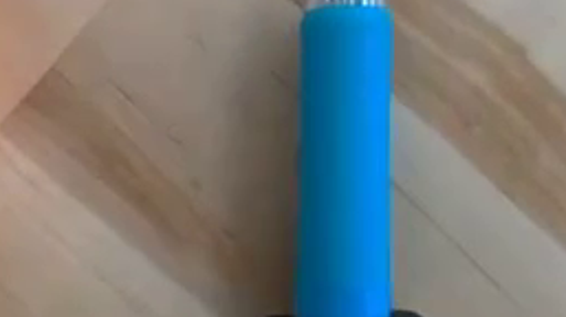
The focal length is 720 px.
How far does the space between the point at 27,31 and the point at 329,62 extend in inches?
1.74

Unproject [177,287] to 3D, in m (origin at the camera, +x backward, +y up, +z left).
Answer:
(-0.106, -0.019, 0.016)

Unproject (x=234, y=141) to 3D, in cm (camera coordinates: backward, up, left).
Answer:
(-10.6, 0.2, 0.7)

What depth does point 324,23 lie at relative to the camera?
9.6 centimetres

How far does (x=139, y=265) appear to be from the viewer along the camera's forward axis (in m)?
0.105

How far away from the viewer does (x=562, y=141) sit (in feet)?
0.359

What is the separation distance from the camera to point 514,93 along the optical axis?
10.9 cm

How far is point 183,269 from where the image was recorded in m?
0.106

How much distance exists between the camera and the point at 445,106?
10.8 cm

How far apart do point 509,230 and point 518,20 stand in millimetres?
31

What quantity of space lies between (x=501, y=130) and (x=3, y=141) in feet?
0.243

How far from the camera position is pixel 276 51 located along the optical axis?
106 millimetres

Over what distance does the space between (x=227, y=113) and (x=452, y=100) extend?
1.32 inches

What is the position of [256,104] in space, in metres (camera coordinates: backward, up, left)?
(-0.106, 0.008, 0.004)

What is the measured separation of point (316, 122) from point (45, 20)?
4.2 cm

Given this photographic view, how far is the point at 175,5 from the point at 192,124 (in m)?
0.017

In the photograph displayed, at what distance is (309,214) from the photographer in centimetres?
9.6

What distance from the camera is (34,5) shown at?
10.4 cm
